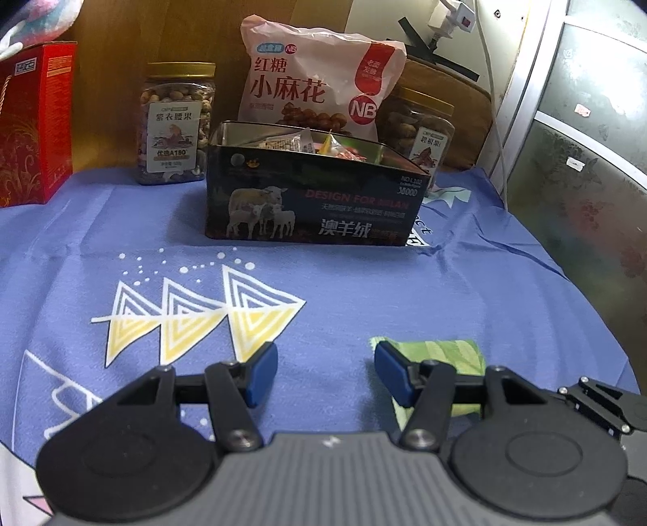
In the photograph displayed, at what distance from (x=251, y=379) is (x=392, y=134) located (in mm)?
431

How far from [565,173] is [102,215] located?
0.740 meters

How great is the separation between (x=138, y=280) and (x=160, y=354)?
69mm

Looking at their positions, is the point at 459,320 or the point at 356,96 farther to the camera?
the point at 356,96

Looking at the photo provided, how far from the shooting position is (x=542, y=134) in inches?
18.32

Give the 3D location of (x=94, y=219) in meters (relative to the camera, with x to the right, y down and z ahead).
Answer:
(-0.228, -0.056, 0.219)

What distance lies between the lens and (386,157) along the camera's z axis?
1.141 ft

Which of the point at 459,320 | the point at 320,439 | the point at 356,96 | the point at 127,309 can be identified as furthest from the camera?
the point at 356,96

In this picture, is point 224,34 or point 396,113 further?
point 396,113

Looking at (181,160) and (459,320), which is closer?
(459,320)

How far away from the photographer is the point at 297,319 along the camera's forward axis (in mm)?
200

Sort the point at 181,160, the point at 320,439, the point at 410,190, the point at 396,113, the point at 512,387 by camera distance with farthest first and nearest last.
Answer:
the point at 396,113
the point at 181,160
the point at 410,190
the point at 512,387
the point at 320,439

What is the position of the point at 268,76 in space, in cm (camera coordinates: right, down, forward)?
(-8.0, -25.6, 31.5)

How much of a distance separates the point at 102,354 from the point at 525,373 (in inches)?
12.08

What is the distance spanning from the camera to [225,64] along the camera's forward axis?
12.75 inches

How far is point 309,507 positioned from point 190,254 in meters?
0.211

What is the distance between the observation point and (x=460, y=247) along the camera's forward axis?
0.324 metres

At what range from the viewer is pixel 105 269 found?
0.586ft

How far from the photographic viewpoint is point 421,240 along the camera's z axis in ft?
1.114

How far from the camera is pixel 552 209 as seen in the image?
19.00 inches

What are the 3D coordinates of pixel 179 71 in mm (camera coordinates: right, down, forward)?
(-171, -233, 248)

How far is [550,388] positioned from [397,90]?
44.5 centimetres

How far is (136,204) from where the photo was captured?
0.846 feet
